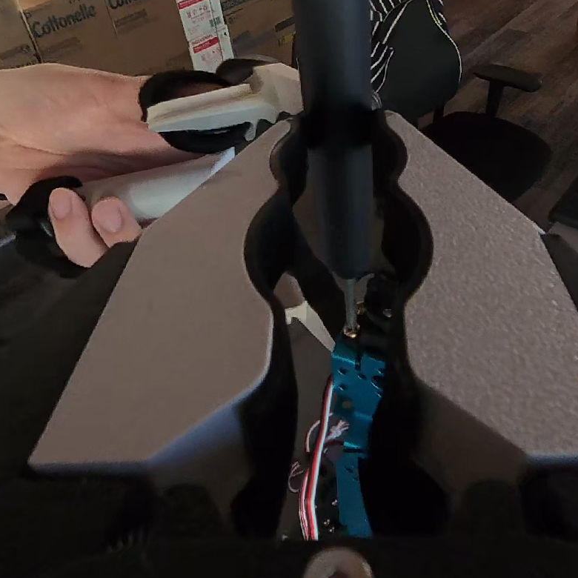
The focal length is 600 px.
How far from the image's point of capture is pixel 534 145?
1811 millimetres

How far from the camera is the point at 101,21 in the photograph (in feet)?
8.17

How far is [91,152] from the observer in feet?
0.87

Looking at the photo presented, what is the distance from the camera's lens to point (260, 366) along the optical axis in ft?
0.26

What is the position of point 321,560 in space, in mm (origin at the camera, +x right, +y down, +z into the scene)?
(3, 23, 58)

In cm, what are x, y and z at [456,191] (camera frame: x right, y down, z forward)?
(3.0, -1.8, 10.2)

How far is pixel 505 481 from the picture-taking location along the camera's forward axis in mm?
67

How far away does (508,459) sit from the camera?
0.07 meters

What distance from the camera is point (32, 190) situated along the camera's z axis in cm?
26.2

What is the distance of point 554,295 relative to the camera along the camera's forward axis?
83 mm

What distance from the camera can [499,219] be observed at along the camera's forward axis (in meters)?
0.10

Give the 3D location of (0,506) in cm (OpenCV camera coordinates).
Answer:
(-2.8, 2.0, 6.9)
